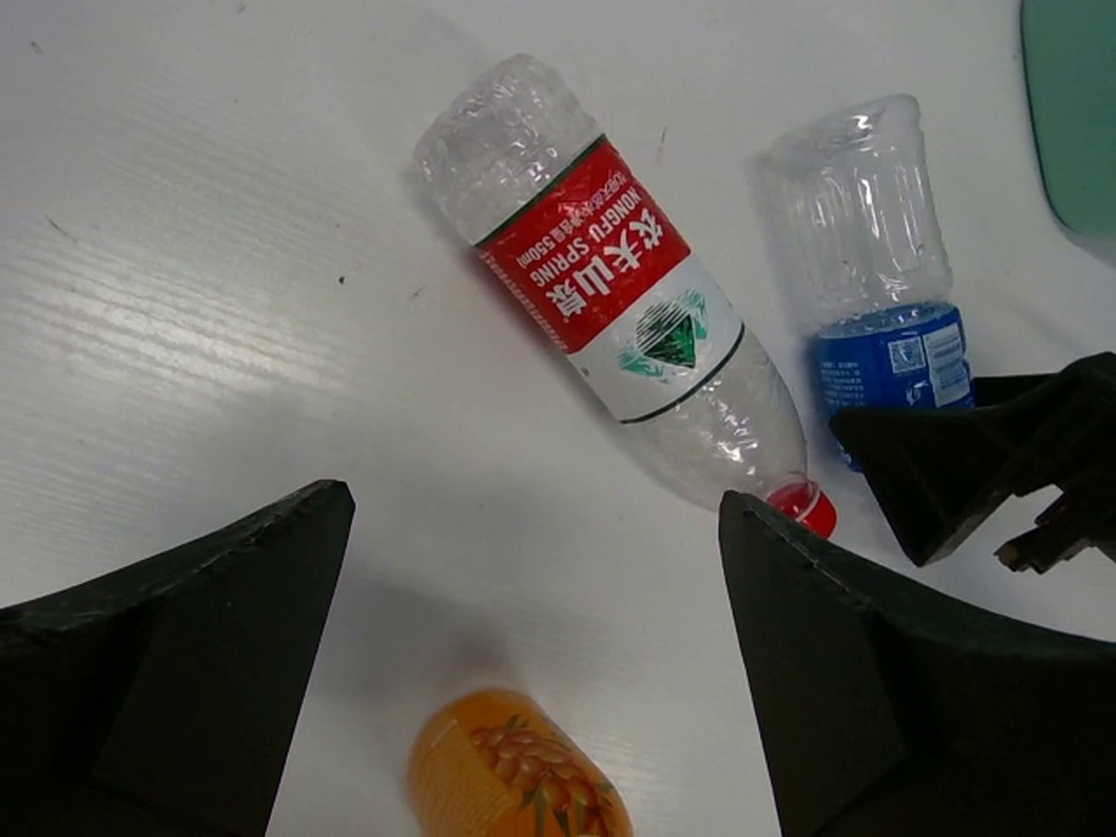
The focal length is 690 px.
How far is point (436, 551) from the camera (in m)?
0.269
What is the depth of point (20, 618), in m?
0.073
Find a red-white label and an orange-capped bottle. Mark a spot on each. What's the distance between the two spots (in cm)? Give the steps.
Red-white label: at (579, 253), depth ≈ 22.7 cm
Orange-capped bottle: at (497, 771), depth ≈ 21.9 cm
Offset across the image ≈ 17.0 cm
Depth offset = 22.7 - 21.9 = 0.8 cm
Straight-line distance = sqrt(offset across the image^2 + depth offset^2) = sqrt(17.0^2 + 0.8^2) = 17.0 cm
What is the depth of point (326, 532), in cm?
13.7
